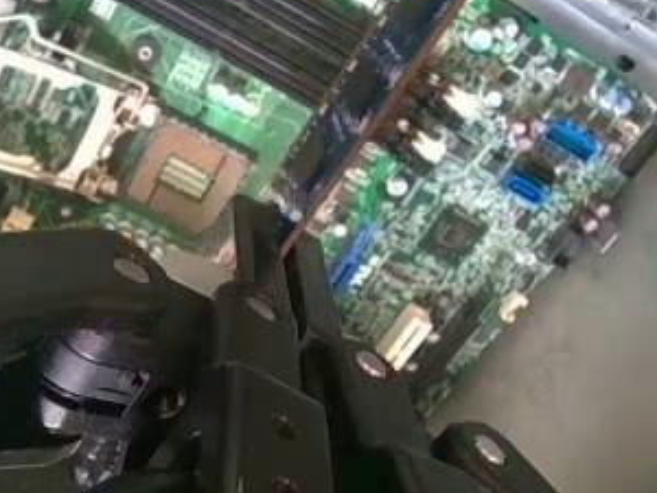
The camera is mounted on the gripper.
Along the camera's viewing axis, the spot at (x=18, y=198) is 35 centimetres out.
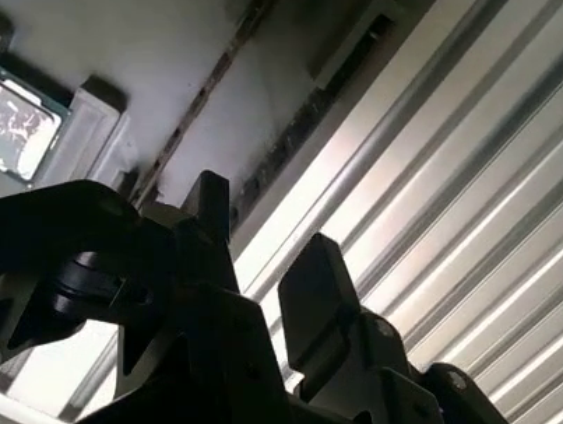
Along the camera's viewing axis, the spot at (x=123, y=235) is 10 centimetres out.
